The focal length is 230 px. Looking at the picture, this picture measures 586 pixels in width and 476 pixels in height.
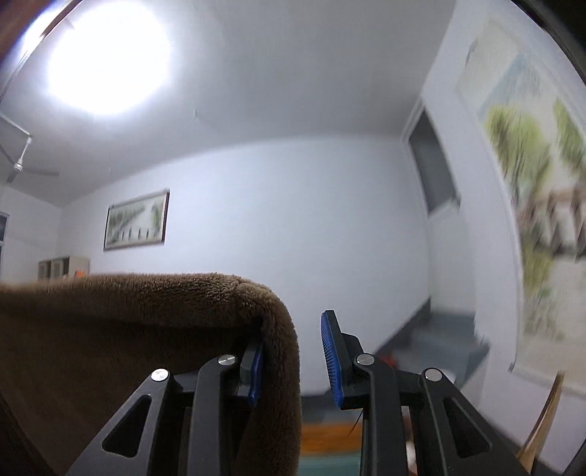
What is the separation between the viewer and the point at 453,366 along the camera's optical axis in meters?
1.07

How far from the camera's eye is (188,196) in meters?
2.28

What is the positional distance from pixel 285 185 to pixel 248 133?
2.592 ft

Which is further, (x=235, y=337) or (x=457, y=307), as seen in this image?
(x=457, y=307)

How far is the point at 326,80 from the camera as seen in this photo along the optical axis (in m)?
1.52

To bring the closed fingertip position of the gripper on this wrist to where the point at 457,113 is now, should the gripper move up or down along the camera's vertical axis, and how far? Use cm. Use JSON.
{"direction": "up", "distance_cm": 112.3}

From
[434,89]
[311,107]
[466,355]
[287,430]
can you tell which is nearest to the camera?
[287,430]

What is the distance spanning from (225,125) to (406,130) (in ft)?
6.75

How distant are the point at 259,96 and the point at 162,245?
185.6cm

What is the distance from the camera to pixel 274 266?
6.827ft

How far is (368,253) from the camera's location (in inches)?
80.87

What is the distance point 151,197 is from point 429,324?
338.6cm

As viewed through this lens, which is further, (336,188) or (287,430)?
(336,188)

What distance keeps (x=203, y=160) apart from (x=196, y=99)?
2.794ft

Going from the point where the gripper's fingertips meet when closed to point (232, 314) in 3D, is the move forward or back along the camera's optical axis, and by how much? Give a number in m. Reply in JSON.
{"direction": "back", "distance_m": 0.043}

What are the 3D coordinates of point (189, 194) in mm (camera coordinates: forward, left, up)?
(2281, 1209, 730)

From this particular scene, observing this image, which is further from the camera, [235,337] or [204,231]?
[204,231]

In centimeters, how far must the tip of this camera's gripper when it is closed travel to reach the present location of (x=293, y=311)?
191.7

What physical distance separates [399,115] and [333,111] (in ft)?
2.44

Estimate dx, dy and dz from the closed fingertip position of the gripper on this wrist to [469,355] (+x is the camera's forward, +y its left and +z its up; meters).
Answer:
(0.872, -1.068, -0.563)

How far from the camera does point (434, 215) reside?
187.3cm

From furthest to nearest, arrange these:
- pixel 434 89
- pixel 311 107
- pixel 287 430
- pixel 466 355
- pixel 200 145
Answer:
pixel 200 145
pixel 311 107
pixel 434 89
pixel 466 355
pixel 287 430

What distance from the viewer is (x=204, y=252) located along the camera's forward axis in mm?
2149

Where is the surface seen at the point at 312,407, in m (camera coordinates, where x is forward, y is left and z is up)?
(1.814, -0.151, -1.408)

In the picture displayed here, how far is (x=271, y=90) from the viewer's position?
162.5cm

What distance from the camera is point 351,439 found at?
1.736 feet

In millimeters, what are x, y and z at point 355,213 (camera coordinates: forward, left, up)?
(2129, -569, 441)
